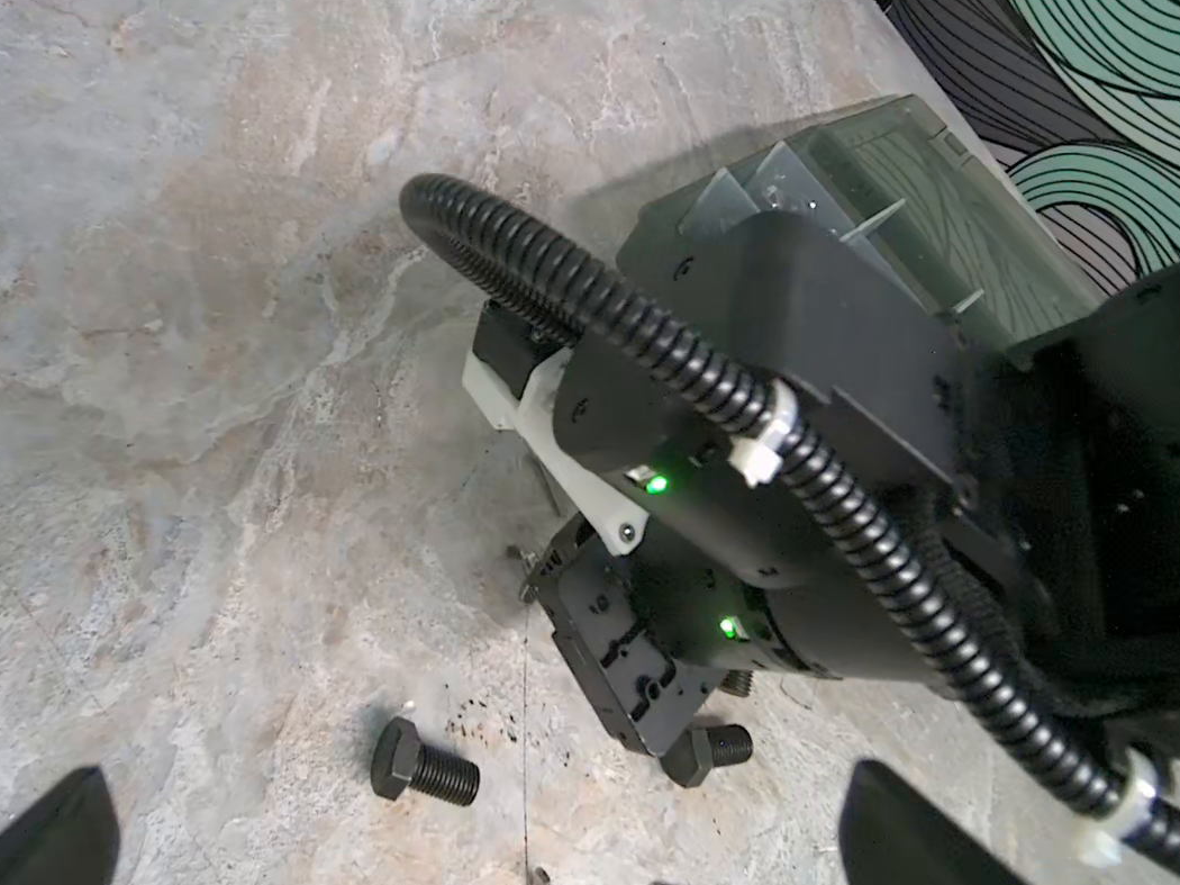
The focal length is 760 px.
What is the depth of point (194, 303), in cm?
36.9
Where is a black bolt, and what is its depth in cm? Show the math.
Location: (409, 768)
Edge pixels: (375, 746), (466, 805)
Apparent size = √((466 - 375)² + (805 - 746)²) = 108 px
True size ≈ 4.3 cm
Depth = focal length · true size / apparent size = 760 · 4.3 / 108 = 30.3 cm
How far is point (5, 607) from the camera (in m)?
0.287
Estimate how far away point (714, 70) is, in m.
0.608
